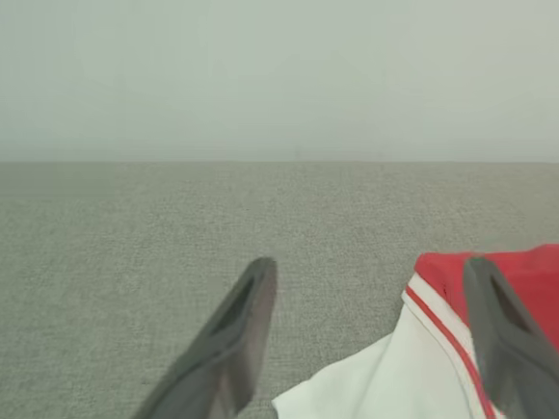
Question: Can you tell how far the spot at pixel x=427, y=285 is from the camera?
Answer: Roughly 24.3 cm

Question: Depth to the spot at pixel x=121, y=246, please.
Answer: Roughly 31.4 cm

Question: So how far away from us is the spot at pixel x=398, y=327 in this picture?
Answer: Roughly 23.2 cm

